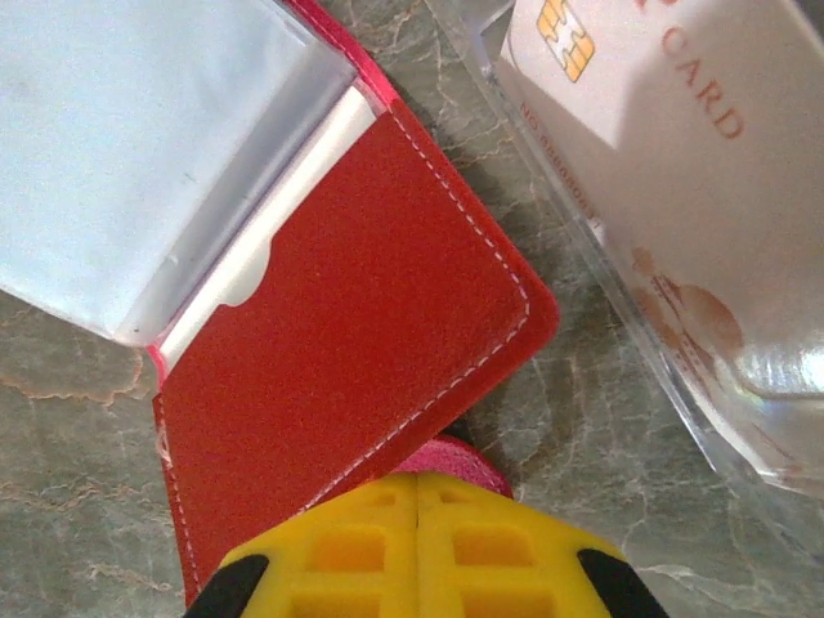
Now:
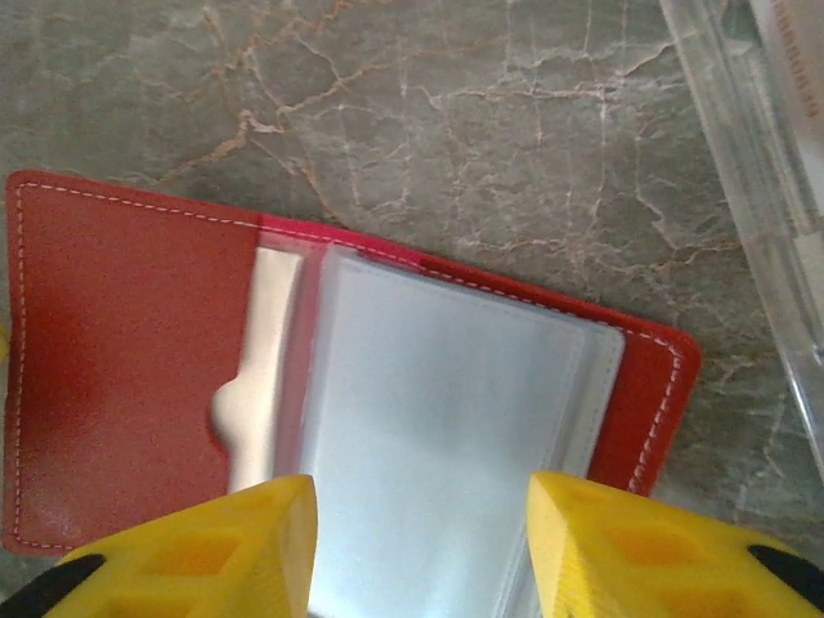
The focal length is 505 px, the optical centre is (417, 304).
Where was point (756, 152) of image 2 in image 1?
out of view
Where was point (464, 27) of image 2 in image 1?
out of view
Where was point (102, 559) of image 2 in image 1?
on the gripper
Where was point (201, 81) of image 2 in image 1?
out of view
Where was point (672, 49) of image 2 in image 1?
out of view
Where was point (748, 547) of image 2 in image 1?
on the gripper
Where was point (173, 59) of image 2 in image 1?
out of view
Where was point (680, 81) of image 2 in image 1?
out of view
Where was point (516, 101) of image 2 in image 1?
out of view
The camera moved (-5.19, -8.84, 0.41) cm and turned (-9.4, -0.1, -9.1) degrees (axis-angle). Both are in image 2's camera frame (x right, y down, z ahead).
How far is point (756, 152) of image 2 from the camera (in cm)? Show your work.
In image 1: out of view, so can't triangulate
Depth by eye ≈ 8.5 cm
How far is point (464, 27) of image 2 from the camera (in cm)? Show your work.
In image 1: out of view, so can't triangulate
Depth by eye ≈ 10.1 cm
